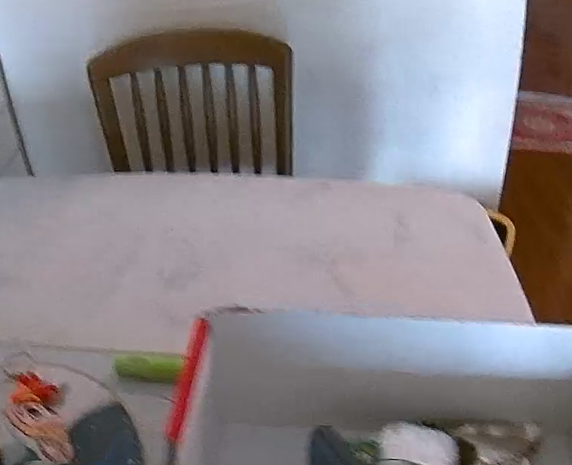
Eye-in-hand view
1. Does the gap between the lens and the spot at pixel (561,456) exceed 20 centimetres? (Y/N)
Y
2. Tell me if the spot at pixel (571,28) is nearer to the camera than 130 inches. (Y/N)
Y
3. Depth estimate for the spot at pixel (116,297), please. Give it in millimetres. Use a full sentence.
The spot at pixel (116,297) has a depth from the camera of 487 millimetres.
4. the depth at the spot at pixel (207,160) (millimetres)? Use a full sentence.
From the viewpoint of this photo, the spot at pixel (207,160) is 1183 millimetres away.
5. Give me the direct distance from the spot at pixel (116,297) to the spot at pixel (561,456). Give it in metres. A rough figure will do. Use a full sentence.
The spot at pixel (561,456) lies at a distance from the spot at pixel (116,297) of about 0.40 metres.
